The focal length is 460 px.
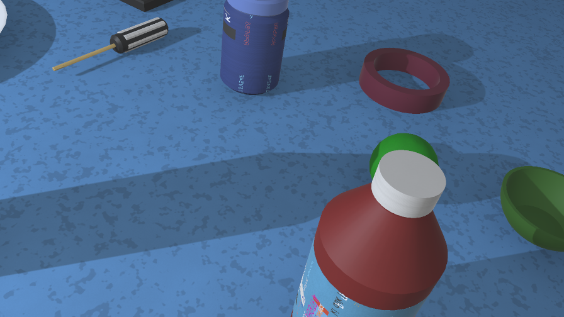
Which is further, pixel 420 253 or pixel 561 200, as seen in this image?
pixel 561 200

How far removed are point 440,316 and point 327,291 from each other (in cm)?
13.4

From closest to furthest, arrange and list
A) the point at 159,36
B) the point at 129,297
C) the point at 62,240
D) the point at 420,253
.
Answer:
the point at 420,253 → the point at 129,297 → the point at 62,240 → the point at 159,36

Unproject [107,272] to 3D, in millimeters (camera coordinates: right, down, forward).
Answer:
(-118, 77, 313)

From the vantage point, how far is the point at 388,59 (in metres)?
0.552

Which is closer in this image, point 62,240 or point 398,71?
point 62,240

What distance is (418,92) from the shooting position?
1.609 ft

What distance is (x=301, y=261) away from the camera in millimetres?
341

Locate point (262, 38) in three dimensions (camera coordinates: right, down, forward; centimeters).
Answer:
(-1.8, -11.3, 43.6)

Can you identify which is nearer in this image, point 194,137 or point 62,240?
point 62,240

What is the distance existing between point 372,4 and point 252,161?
0.406 metres

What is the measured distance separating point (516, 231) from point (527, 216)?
0.034m

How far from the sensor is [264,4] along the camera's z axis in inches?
16.35

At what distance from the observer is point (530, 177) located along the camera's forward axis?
0.412 metres

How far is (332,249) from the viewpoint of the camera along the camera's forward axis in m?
0.221

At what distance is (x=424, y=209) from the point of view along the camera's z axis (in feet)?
0.655

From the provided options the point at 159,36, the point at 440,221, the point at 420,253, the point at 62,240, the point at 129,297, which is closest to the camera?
the point at 420,253

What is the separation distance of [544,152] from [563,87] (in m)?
0.165

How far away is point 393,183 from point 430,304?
0.172 m

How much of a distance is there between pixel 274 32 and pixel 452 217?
0.763 feet

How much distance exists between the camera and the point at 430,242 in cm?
21.3

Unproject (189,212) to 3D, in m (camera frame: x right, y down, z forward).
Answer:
(-0.072, 0.042, 0.360)

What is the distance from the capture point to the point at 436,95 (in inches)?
19.44
